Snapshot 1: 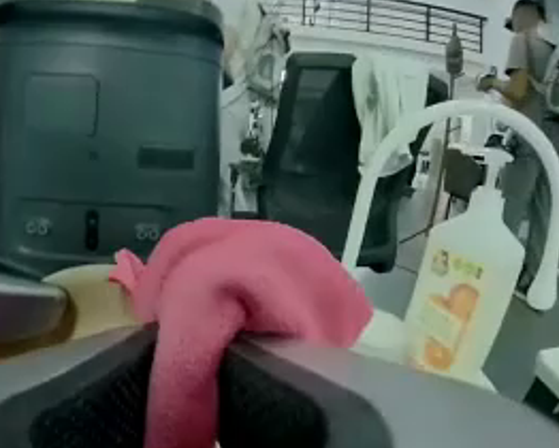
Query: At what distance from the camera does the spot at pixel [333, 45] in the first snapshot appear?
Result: Estimated at 4983 mm.
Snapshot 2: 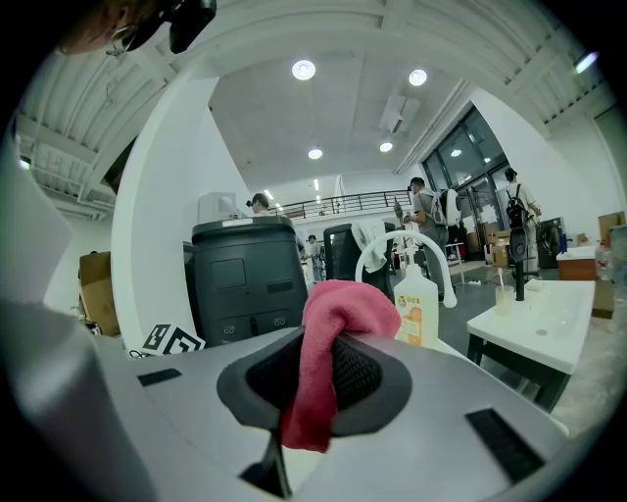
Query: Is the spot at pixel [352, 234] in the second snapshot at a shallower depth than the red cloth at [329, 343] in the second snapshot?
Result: no
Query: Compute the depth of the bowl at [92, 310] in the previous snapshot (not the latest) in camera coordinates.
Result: About 171 mm from the camera.
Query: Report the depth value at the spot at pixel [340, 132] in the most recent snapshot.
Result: That's 4262 mm.
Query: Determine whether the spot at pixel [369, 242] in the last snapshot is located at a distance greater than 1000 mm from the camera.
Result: no
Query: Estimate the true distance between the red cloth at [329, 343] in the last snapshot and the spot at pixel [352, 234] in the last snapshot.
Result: Approximately 795 mm.
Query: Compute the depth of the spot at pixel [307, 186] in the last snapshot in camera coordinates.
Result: About 5754 mm from the camera.
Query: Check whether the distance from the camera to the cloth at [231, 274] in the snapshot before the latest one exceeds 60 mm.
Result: yes
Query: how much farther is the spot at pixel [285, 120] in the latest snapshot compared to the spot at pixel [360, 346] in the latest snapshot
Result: Estimated 3536 mm.
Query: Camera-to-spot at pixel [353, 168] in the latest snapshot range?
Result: 5828 mm, roughly.
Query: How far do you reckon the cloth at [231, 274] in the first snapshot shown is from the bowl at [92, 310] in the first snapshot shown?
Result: That's roughly 126 mm.
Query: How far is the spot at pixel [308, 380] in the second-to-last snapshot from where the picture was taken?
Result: That's 75 mm.
